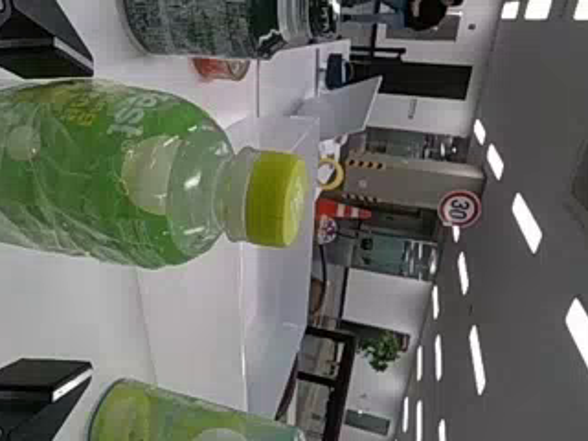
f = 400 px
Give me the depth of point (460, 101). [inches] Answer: 337.0
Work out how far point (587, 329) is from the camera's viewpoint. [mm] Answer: 3246
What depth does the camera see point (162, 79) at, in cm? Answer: 30.2
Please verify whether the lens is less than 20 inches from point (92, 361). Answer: yes
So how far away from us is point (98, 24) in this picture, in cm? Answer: 22.9
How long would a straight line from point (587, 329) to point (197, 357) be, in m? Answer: 3.882
